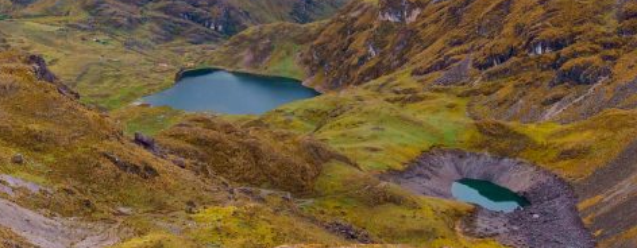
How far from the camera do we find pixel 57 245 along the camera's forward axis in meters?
54.2

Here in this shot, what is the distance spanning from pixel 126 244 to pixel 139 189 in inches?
704

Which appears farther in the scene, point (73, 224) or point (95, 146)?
point (95, 146)

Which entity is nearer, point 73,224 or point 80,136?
point 73,224

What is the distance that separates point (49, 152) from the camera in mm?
73222

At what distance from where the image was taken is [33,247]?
51.3 metres

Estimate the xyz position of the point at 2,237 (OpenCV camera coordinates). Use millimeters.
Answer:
(-22170, 7984, 49747)

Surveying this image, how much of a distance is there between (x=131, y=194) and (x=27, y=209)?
14.9m

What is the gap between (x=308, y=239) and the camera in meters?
78.6

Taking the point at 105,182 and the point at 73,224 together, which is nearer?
the point at 73,224

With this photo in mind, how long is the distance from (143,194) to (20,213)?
681 inches

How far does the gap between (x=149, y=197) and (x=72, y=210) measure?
1145 centimetres

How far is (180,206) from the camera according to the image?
243ft

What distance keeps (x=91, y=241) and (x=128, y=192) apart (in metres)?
15.4

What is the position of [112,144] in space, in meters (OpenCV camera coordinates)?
(-22.84, 2.32, 78.82)

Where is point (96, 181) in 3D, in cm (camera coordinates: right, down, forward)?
(-2237, 577, 7165)

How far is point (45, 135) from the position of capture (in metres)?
75.4

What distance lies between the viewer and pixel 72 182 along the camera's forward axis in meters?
68.8

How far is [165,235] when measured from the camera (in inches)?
2378

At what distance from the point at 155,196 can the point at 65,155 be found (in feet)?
33.5

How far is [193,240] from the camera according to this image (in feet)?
210
